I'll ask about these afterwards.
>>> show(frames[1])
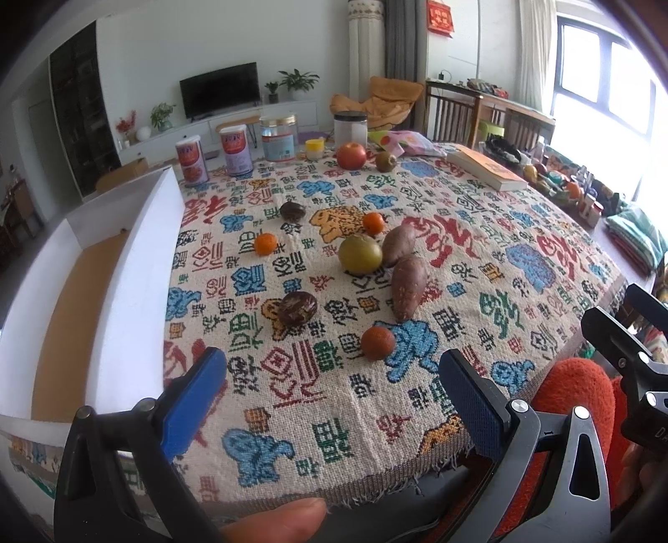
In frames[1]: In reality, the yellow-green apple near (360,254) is 5.1 centimeters wide.
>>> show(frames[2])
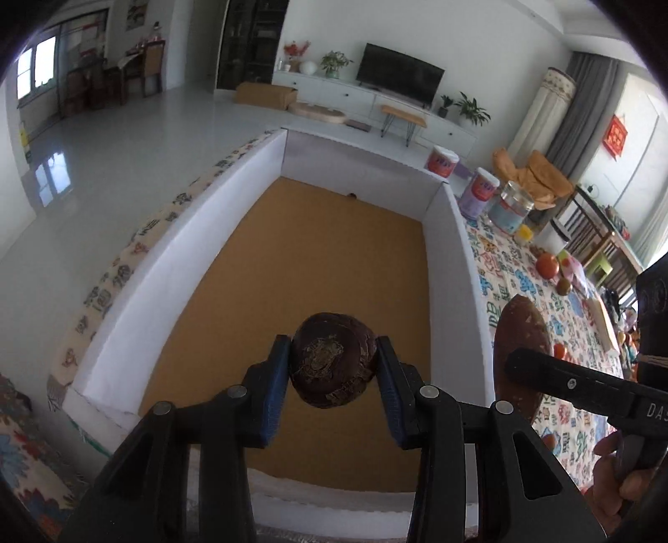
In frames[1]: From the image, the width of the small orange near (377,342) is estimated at 3.3 centimeters.
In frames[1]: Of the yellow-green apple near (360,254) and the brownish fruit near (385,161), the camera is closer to the yellow-green apple.
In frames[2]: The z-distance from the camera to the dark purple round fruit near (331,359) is 10.4 centimeters.
